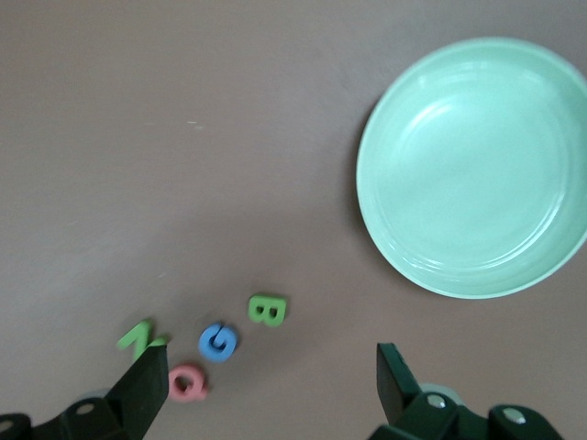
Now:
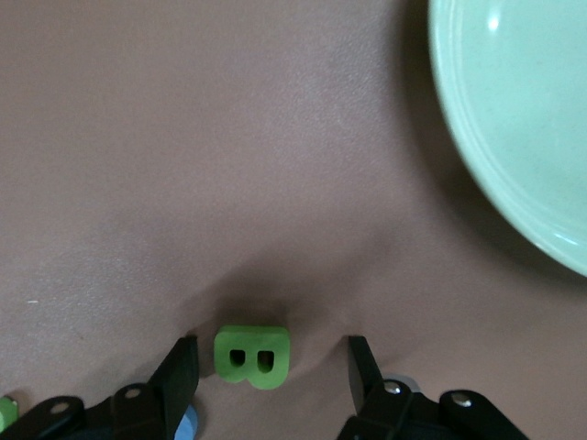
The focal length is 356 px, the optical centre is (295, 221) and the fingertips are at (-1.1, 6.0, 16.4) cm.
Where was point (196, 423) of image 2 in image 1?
[236, 339]
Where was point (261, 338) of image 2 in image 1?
[272, 302]
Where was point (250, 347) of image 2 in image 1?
[266, 305]
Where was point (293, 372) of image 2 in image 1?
[285, 320]
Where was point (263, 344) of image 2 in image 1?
[272, 304]
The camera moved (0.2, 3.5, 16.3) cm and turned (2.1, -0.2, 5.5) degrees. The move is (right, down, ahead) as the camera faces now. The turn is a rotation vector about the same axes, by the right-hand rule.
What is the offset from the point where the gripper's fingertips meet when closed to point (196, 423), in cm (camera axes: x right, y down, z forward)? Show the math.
Same point in image 1: (236, 339)
Lens distortion: small
Without the rotation = (236, 339) rotated by (-2.1, 0.2, -5.5) degrees = (249, 359)
Disparity in y = 359 - 423 = -64 px
Pixels from centre = 359 - 221 = 138 px
Depth = (focal length * move down - pixels from centre * move ahead) / disparity = (356 * 3.5 - 138 * 16.3) / (-64) = (1246 - 2249.4) / (-64) = -1003.4 / (-64) = 15.7 cm
Right of the camera = (x - centre x) * depth / focal length = (196 - 295) * 15.7 / 356 = -4.4 cm
Down from the camera = (y - centre y) * depth / focal length = (423 - 221) * 15.7 / 356 = 8.9 cm
From the fingertips = (right, down, depth) - fingertips = (-4.4, 8.9, 15.7) - (-1.1, 6.0, 16.4) = (-3.3, 2.9, -0.7) cm
Would the fingertips close on that exact spot? no
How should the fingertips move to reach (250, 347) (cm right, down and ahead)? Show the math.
Same point in image 1: (266, 305)
Lens distortion: small
Without the rotation = (266, 305) rotated by (-2.1, 0.2, -5.5) degrees = (276, 321)
Disparity in x = 276 - 250 = 26 px
Pixels from centre = 276 - 295 = -19 px
Depth = (focal length * move right - pixels from centre * move ahead) / disparity = (356 * 0.2 - (-19) * 16.3) / 26 = (71.2 - (-309.7)) / 26 = 380.9 / 26 = 14.6 cm
Right of the camera = (x - centre x) * depth / focal length = (250 - 295) * 14.6 / 356 = -1.8 cm
Down from the camera = (y - centre y) * depth / focal length = (347 - 221) * 14.6 / 356 = 5.2 cm
From the fingertips = (right, down, depth) - fingertips = (-1.8, 5.2, 14.6) - (-1.1, 6.0, 16.4) = (-0.7, -0.8, -1.8) cm
Would the fingertips close on that exact spot? yes
